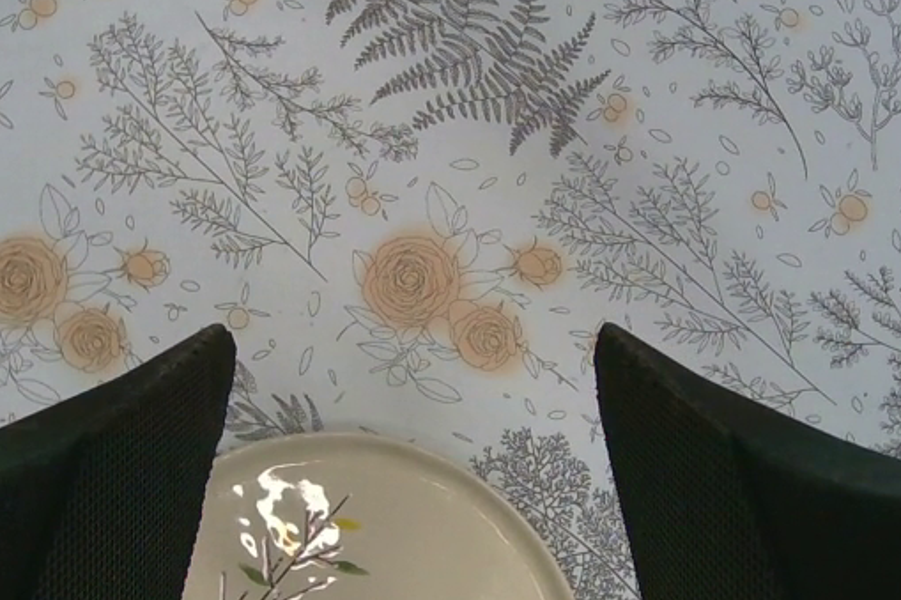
Prompt: Is the plate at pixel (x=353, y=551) leftwards compared to the claw?
Response: yes

Prompt: whats the distance to the orange flower at pixel (x=411, y=285) from the gripper fingers
(Unit: centimetres)
Response: about 15.6 centimetres

Prompt: How far does the hand need to go straight ahead to be even with the plate? (Unit: centimetres)
Response: about 0.7 centimetres

